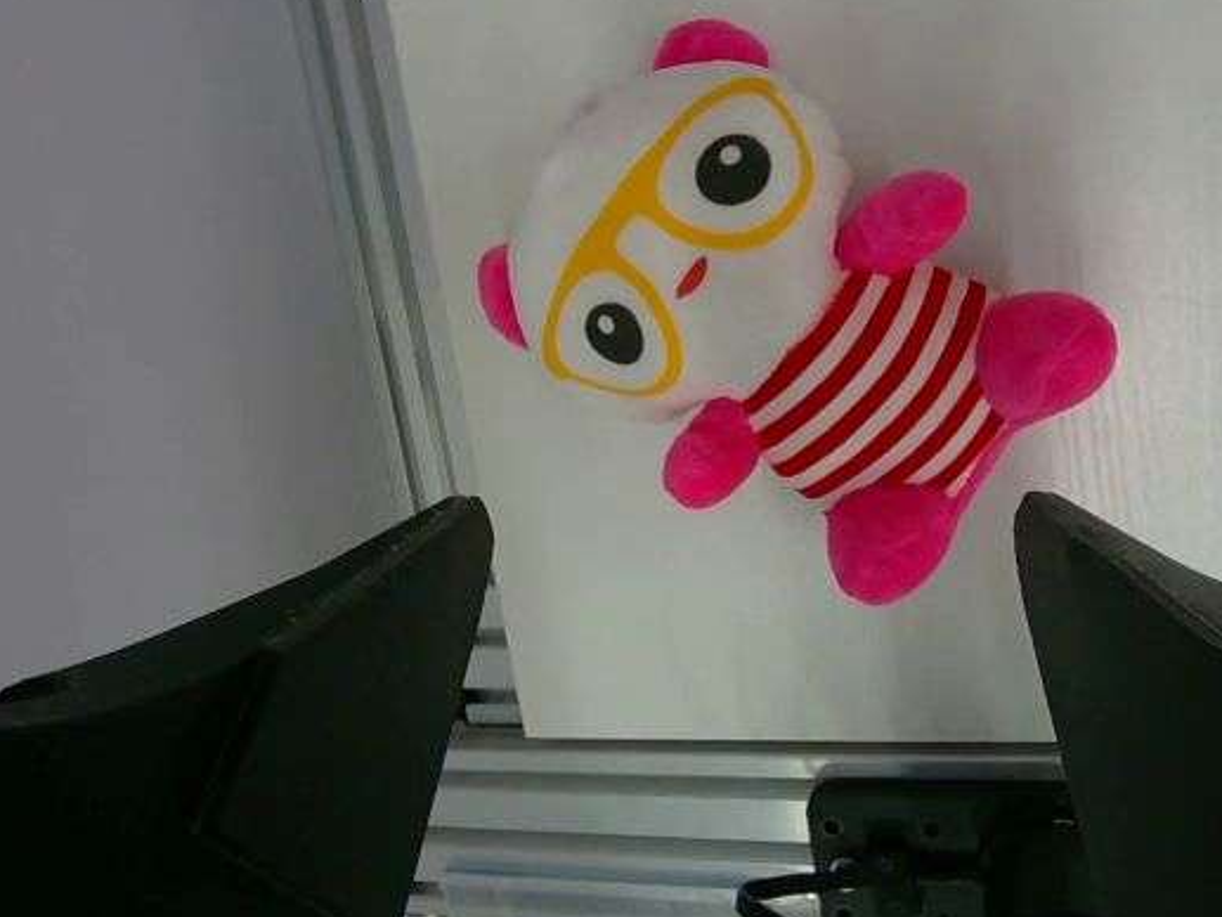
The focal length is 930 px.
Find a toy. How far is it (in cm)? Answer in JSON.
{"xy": [679, 270], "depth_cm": 26.6}
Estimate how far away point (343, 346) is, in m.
0.428
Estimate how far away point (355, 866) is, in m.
0.101
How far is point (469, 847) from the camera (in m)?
0.433
